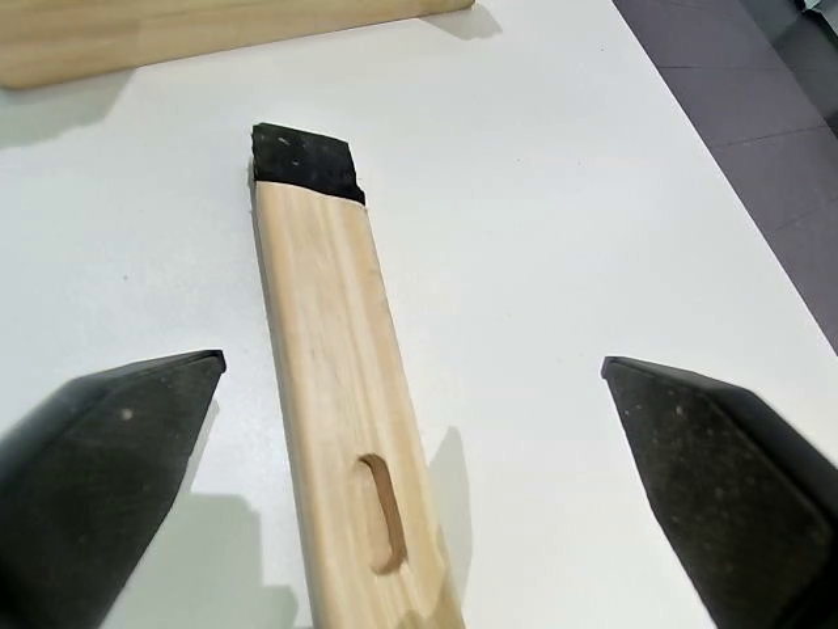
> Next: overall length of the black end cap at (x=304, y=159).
37 millimetres
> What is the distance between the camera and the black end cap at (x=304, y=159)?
147 millimetres
